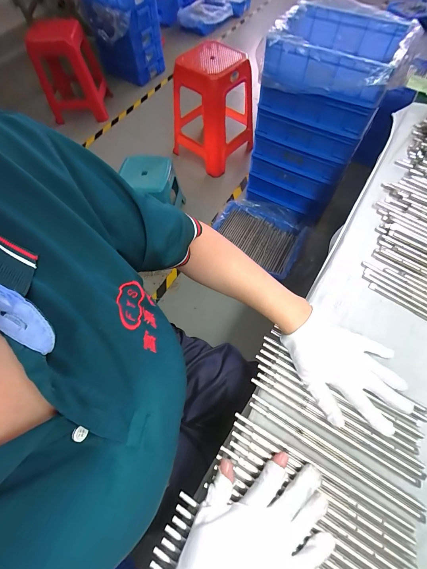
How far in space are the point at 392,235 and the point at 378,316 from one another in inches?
5.82

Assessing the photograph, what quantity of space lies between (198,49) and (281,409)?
5.708 ft

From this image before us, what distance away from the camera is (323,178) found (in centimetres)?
109.2

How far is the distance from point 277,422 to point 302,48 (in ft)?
3.485

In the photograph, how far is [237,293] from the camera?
355 mm

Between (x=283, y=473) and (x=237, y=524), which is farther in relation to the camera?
(x=283, y=473)

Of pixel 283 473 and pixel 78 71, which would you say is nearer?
pixel 283 473

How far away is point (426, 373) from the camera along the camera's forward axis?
34.5 cm

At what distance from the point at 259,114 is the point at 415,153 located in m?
0.726

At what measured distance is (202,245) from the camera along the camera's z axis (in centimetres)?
35.7

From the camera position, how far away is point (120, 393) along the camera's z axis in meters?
0.204

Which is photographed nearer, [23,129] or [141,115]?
[23,129]

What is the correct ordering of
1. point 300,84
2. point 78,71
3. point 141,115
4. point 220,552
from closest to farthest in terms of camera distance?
point 220,552 < point 300,84 < point 78,71 < point 141,115

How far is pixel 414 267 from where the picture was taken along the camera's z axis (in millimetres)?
411

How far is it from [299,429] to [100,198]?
0.336 meters

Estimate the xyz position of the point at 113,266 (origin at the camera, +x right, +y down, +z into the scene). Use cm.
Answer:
(-8.7, -1.5, 22.6)

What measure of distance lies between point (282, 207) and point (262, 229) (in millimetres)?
148

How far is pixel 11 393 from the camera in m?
0.147

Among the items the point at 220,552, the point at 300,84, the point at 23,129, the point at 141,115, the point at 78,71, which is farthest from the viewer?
the point at 141,115

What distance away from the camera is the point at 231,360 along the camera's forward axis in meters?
0.476

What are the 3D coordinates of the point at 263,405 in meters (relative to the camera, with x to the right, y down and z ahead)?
(0.063, 0.152, 0.328)

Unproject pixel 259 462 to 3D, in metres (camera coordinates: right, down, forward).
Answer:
(0.053, 0.204, 0.300)

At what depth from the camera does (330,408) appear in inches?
12.37
